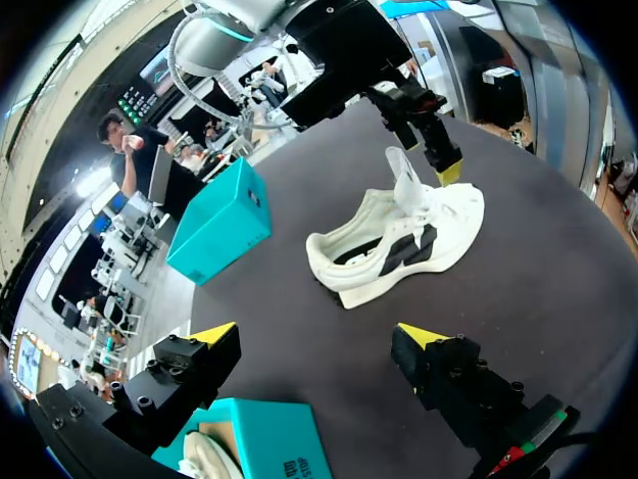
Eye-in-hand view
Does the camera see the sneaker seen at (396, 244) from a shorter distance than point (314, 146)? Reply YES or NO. YES
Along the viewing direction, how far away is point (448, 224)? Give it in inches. 10.0 inches
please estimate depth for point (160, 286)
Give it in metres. 2.983 metres
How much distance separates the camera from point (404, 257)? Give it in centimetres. 26.4 centimetres
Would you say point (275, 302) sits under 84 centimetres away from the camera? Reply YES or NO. YES
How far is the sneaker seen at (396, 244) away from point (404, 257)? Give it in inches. 1.0 inches
